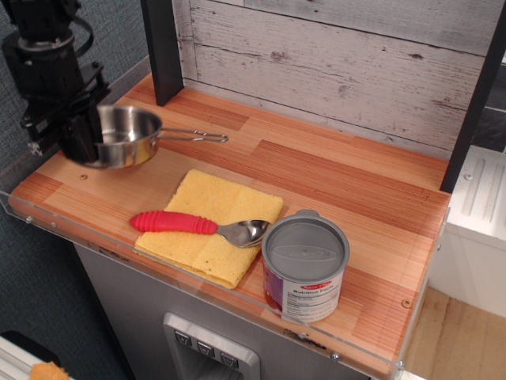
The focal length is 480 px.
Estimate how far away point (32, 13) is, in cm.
33.7
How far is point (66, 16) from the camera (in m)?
0.350
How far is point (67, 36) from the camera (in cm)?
35.6
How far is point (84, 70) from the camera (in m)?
0.413
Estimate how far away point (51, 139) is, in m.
0.377
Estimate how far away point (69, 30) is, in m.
0.366
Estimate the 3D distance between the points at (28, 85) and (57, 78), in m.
0.032
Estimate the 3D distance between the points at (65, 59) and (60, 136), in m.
0.061
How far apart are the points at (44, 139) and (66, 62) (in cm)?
6.1
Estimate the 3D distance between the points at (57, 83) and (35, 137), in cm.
4.4
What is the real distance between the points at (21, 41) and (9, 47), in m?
0.013
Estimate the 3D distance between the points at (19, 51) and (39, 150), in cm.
7.4
